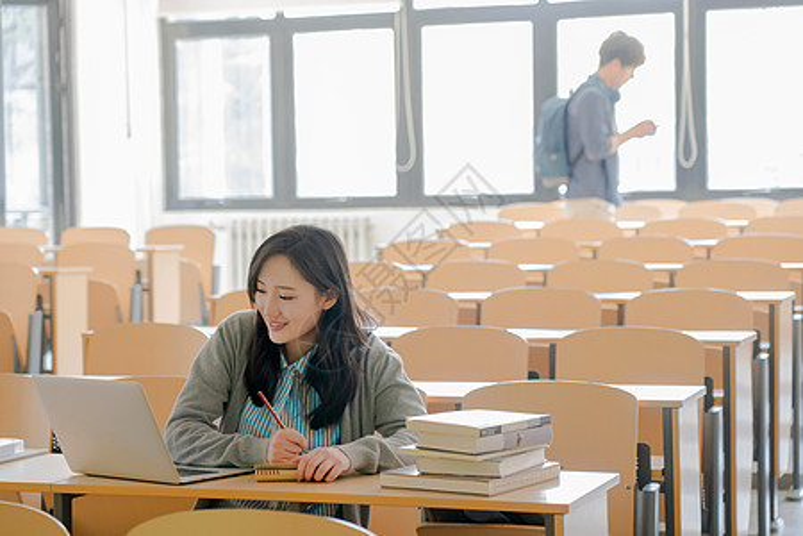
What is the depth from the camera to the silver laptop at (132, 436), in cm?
227.7
